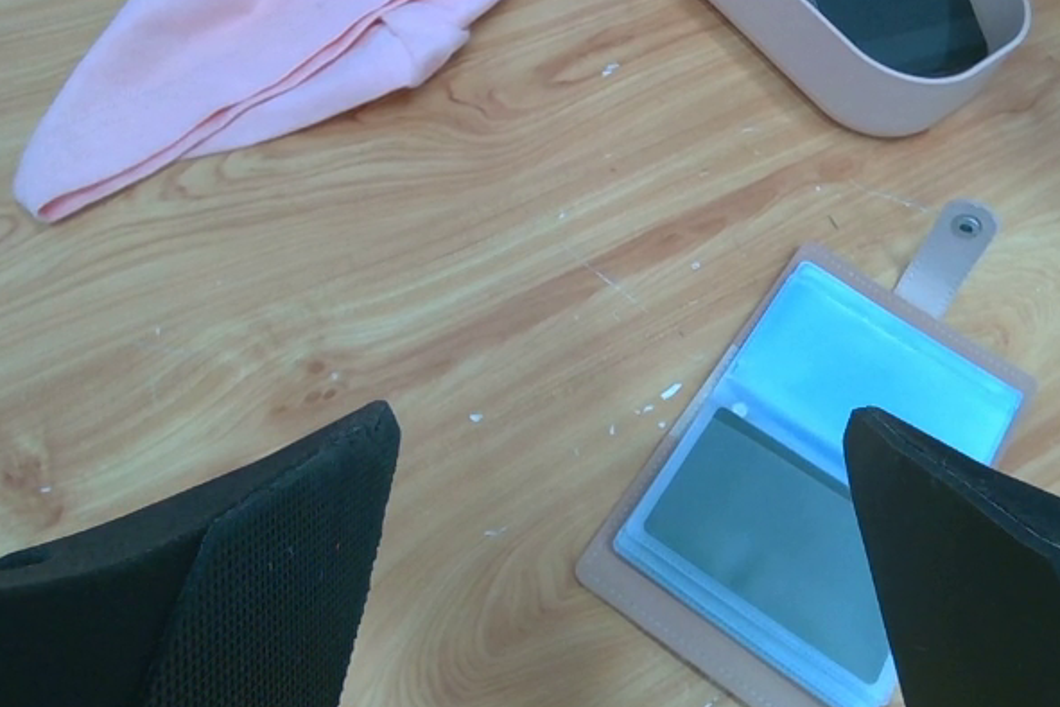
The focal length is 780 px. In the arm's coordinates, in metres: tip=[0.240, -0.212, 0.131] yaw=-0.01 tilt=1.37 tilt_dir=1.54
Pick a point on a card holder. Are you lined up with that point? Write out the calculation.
Card holder: at (725, 555)
Going straight down, the gripper lands at: (581, 553)
Error right in the picture ≈ 0.046 m
Error up in the picture ≈ -0.001 m
Picture right, in the arm's axes = (cos(yaw), sin(yaw)) = (cos(-0.01), sin(-0.01)) = (1.000, -0.010)
Picture up, in the arm's axes = (-sin(yaw), cos(yaw)) = (0.010, 1.000)
Move = error right × picture right + error up × picture up = 0.046 × (1.000, -0.010) + (-0.001) × (0.010, 1.000) = (0.046, -0.001) m
New position = tip + move = (0.240, -0.212) + (0.046, -0.001) = (0.286, -0.213) m
Length of the move = √(0.046² + (-0.001)²) = 0.046 m
Lined up (within 0.02 m)? 0.046 ≥ 0.02, so no
